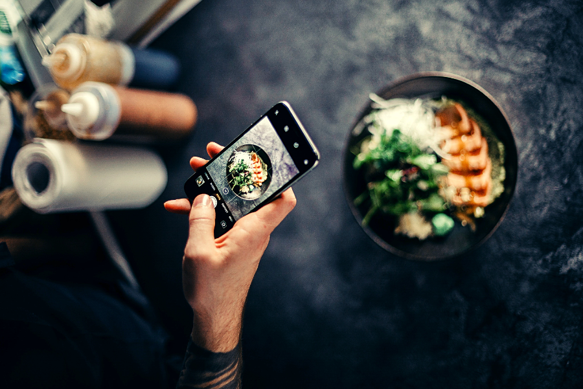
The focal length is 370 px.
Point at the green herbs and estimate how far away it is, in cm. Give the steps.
Pixel: (399, 176)
Opposite edges: (361, 144), (440, 211)
Size in pixels = sqrt((440 - 361)^2 + (211 - 144)^2) = 104 px
Real size: about 13.4 cm
Distance = focal length * real size / size in pixels = 370 * 13.4 / 104 = 47.7 cm
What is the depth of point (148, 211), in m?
0.648
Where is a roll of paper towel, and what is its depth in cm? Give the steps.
Pixel: (86, 176)
Opposite edges: (12, 175), (166, 178)
Size in pixels = sqrt((166 - 12)^2 + (178 - 175)^2) = 154 px
Real size: about 19.6 cm
Distance = focal length * real size / size in pixels = 370 * 19.6 / 154 = 47.1 cm
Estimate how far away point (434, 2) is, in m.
0.521
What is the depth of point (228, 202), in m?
0.397
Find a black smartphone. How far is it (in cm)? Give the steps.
Pixel: (255, 166)
Opposite edges: (190, 201), (303, 126)
Size in pixels = sqrt((303 - 190)^2 + (201 - 126)^2) = 136 px
Real size: about 14.2 cm
Distance = focal length * real size / size in pixels = 370 * 14.2 / 136 = 38.6 cm
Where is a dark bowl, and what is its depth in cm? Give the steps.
Pixel: (458, 232)
Opposite edges: (416, 259), (458, 76)
Size in pixels = sqrt((458 - 416)^2 + (259 - 76)^2) = 188 px
Real size: about 24.7 cm
Distance = focal length * real size / size in pixels = 370 * 24.7 / 188 = 48.6 cm
